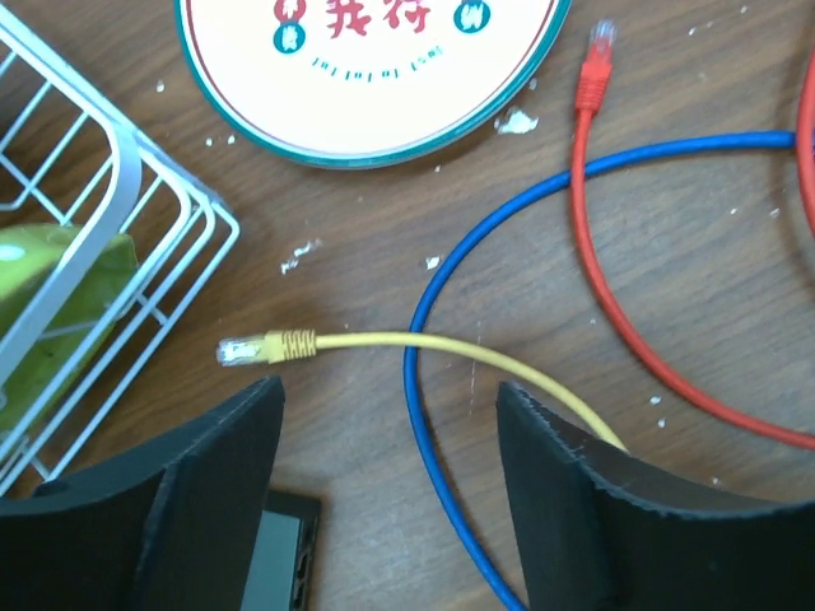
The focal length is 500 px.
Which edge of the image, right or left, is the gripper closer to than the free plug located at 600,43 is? Left
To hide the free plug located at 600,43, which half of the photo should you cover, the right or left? Right
